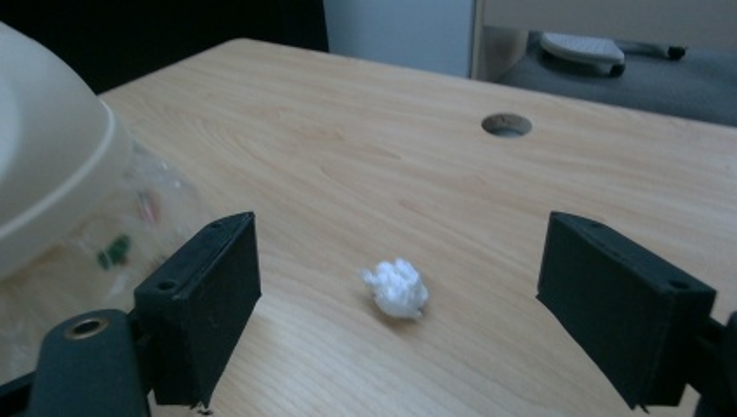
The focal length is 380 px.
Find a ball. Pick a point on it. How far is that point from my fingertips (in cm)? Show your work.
Where the fingertips would meet: at (397, 230), depth ≈ 11.2 cm
Ball: at (397, 289), depth ≈ 21.8 cm
Ahead = object depth - fingertip depth = 21.8 - 11.2 = 10.6 cm
Right of the fingertips ≈ 0.8 cm
Down from the fingertips ≈ 4.0 cm
Total distance = √(ahead² + right² + down²) = √(10.6² + 0.8² + 4.0²) = 11.4 cm
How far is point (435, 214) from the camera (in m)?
0.298
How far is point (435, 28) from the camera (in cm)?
145.7
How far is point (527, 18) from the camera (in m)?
1.321
